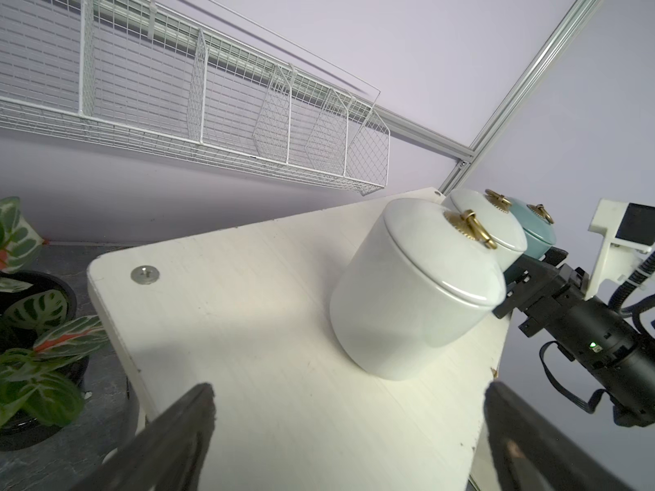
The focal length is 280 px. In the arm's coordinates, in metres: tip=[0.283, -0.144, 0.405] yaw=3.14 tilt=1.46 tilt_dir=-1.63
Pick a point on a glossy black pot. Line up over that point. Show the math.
Glossy black pot: pixel (21, 432)
Where the gripper would land: (296, 452)
Gap right in the image ≈ -0.204 m
Gap up in the image ≈ 0.085 m
Image right, in the arm's axes = (cos(yaw), sin(yaw)) = (cos(3.14), sin(3.14)) = (-1.000, 0.002)
Image up, in the arm's axes = (-sin(yaw), cos(yaw)) = (-0.002, -1.000)
Move = gap right · image right + gap up · image up = -0.204 · (-1.000, 0.002) + 0.085 · (-0.002, -1.000) = (0.204, -0.085) m
New position = tip + move = (0.283, -0.144) + (0.204, -0.085) = (0.487, -0.229) m
Length of the move = √(0.204² + (-0.085)²) = 0.221 m
Lined up before moving (within 0.02 m)? 0.221 ≥ 0.02, so no
